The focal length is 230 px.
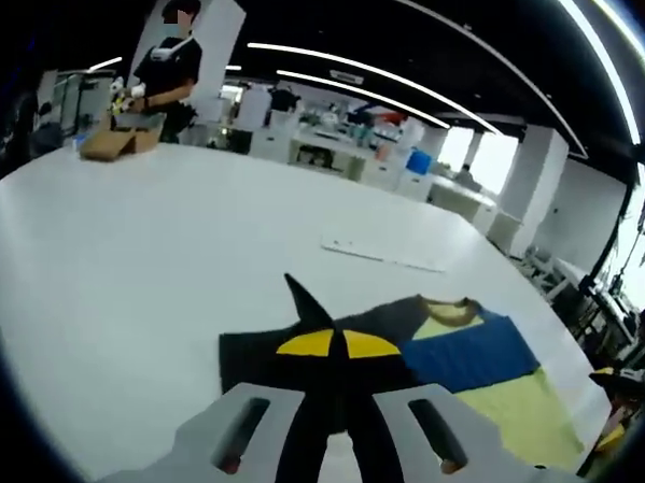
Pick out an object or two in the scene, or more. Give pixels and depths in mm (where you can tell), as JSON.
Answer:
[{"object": "person", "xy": [166, 73]}, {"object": "pale flat strip", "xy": [381, 256], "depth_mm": 457}, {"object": "cardboard box", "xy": [111, 144]}]

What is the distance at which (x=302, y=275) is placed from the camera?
346 millimetres

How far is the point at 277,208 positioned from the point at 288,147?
1846 mm

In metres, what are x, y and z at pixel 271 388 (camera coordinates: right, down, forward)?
(-0.017, 0.049, 0.063)

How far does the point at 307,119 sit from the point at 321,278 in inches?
230.02

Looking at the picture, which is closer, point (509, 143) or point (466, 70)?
point (466, 70)

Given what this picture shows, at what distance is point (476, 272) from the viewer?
505 mm

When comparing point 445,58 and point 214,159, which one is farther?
point 445,58

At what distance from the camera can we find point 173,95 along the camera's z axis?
0.82 meters

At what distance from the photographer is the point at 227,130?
2.23 meters

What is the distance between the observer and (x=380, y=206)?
2.544 feet

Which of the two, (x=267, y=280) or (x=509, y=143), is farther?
(x=509, y=143)

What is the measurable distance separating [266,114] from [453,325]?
2387mm

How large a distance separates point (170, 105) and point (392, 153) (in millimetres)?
2072

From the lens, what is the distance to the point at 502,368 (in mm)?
230

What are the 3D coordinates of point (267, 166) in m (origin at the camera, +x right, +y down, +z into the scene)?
(-0.225, -0.302, 0.872)

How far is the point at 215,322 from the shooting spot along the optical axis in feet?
0.76

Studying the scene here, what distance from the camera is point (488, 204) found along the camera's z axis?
7.699 ft
